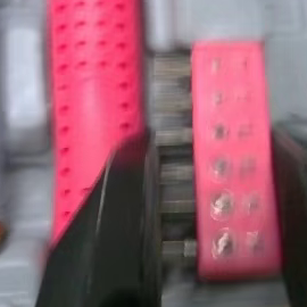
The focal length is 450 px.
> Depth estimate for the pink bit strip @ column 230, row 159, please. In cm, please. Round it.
9 cm.
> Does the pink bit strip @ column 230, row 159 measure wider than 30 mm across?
Nope.
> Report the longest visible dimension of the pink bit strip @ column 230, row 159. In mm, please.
51 mm.
